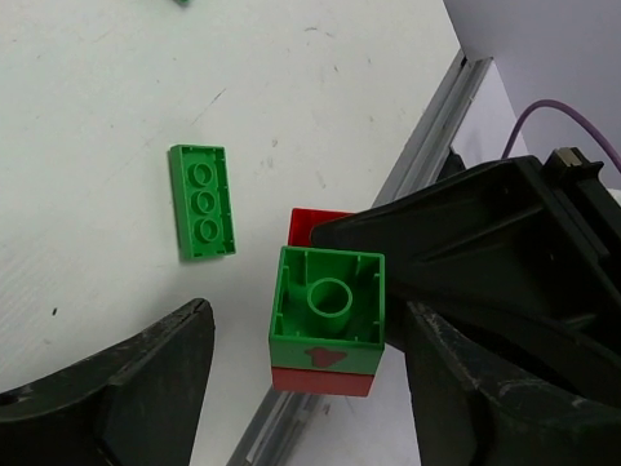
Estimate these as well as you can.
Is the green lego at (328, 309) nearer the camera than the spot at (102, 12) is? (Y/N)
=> Y
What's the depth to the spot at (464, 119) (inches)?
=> 22.6 inches
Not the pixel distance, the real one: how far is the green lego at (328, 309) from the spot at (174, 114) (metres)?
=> 0.187 metres
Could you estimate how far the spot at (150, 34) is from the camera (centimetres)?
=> 28.7 centimetres
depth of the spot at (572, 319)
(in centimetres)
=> 15.0 centimetres
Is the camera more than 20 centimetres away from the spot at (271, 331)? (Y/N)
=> N
